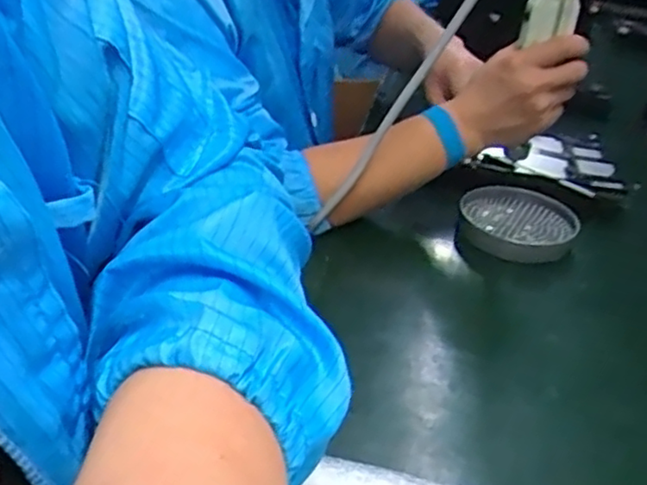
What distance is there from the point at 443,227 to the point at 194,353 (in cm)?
51.4

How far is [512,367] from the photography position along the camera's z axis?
528 millimetres

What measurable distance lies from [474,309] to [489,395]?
0.124 m

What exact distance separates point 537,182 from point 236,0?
1.301ft

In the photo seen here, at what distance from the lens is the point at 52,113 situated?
0.225 m

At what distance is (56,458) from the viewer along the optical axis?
20.3cm

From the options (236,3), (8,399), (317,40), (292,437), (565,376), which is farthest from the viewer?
(317,40)

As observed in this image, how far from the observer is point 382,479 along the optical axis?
0.302 m

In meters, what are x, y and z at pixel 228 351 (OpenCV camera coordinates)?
(-0.029, 0.033, 0.209)

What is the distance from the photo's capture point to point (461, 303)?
611 millimetres

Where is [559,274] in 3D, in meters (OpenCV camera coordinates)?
(0.226, 0.031, 0.654)

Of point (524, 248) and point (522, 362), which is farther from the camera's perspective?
point (524, 248)

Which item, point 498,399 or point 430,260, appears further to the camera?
point 430,260

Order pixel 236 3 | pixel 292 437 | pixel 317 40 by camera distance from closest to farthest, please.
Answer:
pixel 292 437 → pixel 236 3 → pixel 317 40

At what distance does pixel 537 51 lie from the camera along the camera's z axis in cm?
67.3

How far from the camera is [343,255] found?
663 mm

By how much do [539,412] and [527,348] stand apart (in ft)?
0.309

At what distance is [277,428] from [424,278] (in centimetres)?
44.5

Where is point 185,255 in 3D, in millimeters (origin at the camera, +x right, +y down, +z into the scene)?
(-50, 4, 246)

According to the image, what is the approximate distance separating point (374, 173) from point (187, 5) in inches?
8.93

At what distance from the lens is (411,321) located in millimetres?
569

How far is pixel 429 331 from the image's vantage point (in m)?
0.559

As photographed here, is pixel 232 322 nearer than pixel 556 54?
Yes
